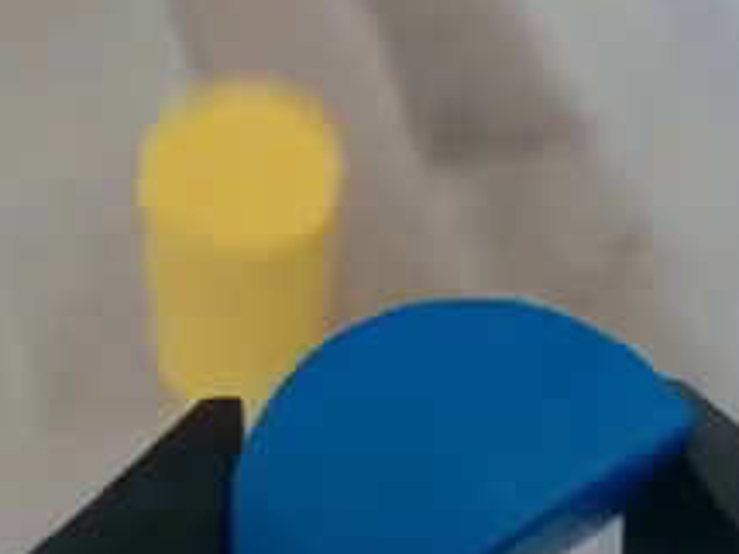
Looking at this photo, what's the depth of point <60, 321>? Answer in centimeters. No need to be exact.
~21 centimeters.
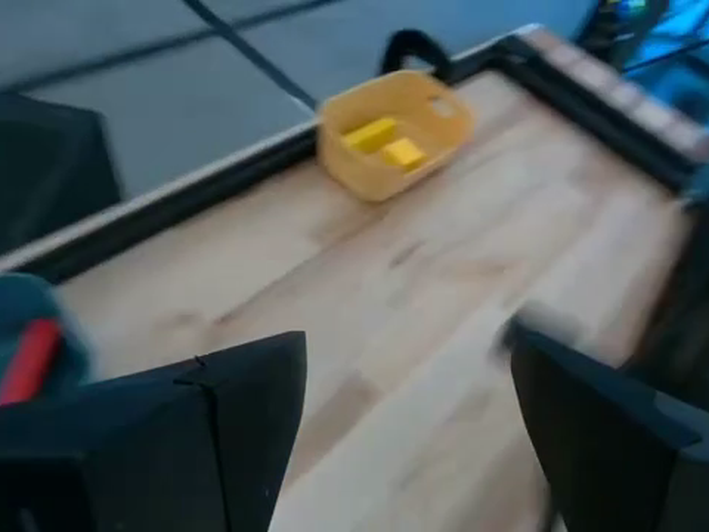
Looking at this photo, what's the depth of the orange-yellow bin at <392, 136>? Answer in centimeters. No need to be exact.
~51 centimeters.
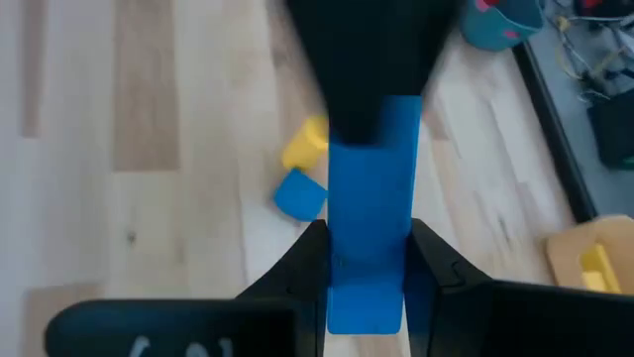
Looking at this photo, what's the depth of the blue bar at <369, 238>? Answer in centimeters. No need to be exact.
~9 centimeters.
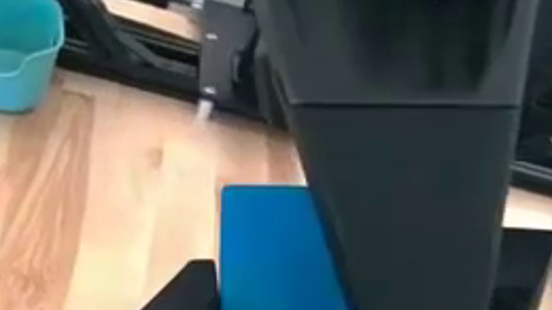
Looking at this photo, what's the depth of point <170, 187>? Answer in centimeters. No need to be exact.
~51 centimeters.
